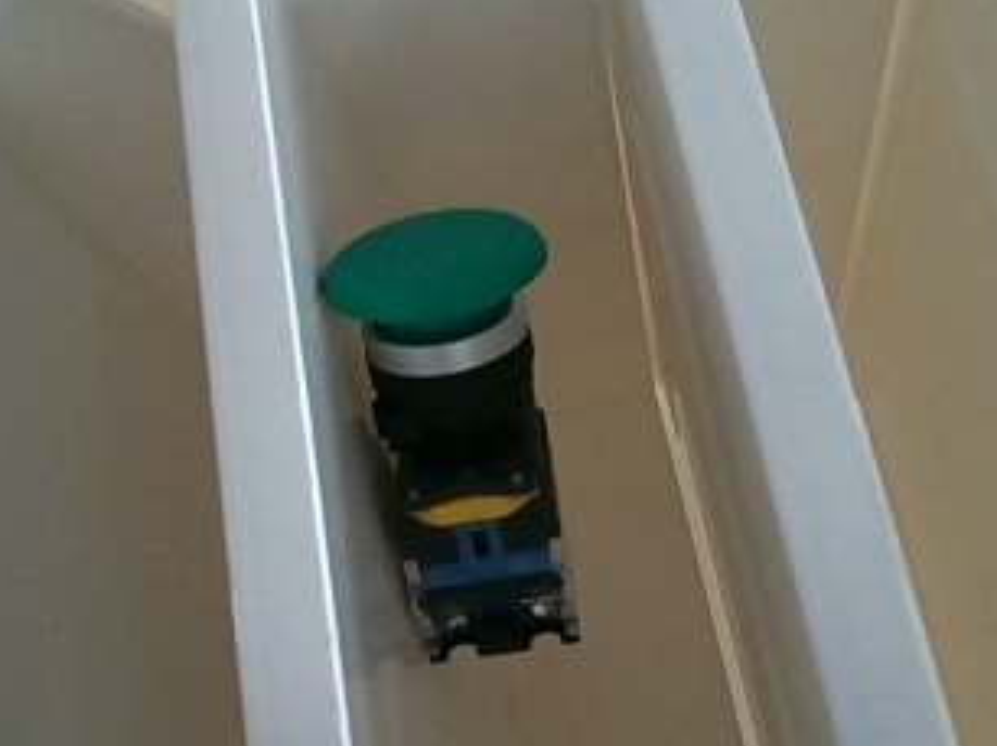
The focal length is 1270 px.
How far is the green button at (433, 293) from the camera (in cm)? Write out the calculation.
Real size: about 2.2 cm
Endpoints: (433, 213), (433, 340)
Size in pixels = 340 - 213 = 127 px
Depth = focal length * real size / size in pixels = 1270 * 2.2 / 127 = 22.0 cm
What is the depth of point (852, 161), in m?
0.325
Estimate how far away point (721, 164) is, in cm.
16.1
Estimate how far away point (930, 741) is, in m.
0.138
